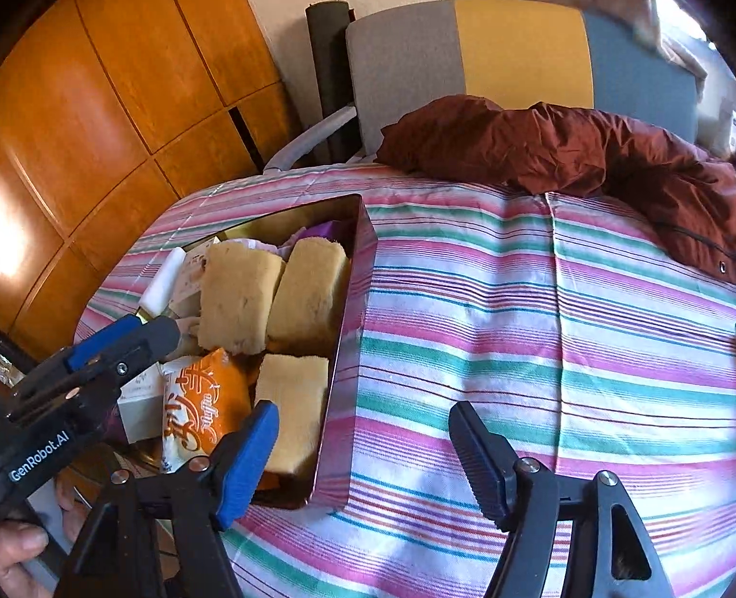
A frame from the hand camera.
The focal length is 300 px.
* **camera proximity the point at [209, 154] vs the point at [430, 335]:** the point at [430, 335]
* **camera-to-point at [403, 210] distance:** 13 inches
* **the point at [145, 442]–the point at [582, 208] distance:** 21 inches
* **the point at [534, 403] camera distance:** 6 inches
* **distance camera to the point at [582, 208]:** 11 inches
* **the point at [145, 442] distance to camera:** 8 inches
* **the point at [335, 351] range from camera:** 6 inches
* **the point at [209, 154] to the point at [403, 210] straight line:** 38 inches
